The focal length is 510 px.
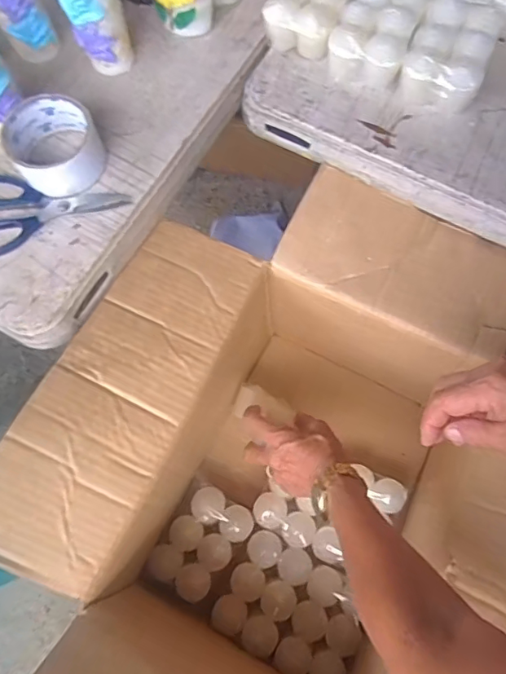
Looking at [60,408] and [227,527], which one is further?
[227,527]

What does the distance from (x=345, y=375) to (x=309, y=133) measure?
0.33 m

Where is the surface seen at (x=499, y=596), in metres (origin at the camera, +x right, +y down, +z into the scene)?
(0.180, 0.190, 0.381)

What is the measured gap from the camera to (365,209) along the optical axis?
53.4cm

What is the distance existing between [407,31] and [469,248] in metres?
0.23

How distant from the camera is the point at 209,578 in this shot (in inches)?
23.19

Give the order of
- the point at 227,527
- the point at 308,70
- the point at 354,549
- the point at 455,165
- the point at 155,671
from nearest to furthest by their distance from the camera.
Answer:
the point at 354,549 < the point at 155,671 < the point at 455,165 < the point at 308,70 < the point at 227,527

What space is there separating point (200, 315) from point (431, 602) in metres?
0.31

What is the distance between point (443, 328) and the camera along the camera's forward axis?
49.7cm

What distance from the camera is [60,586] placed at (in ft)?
1.42

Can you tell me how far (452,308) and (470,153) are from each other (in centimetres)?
15.3

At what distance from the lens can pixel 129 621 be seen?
458mm

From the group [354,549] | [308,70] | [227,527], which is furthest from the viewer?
[227,527]

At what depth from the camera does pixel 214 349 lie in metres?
0.51

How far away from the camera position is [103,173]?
0.51 metres

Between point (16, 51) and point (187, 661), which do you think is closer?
point (187, 661)

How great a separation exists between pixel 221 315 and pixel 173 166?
160 mm

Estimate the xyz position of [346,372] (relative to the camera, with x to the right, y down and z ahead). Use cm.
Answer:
(12.8, 4.8, 69.9)

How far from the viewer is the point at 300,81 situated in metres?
0.53

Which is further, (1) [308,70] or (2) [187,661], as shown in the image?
(1) [308,70]

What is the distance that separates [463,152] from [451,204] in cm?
5.3

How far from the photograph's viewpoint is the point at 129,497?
459 mm

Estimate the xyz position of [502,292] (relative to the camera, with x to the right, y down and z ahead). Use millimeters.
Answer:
(249, -44, 504)
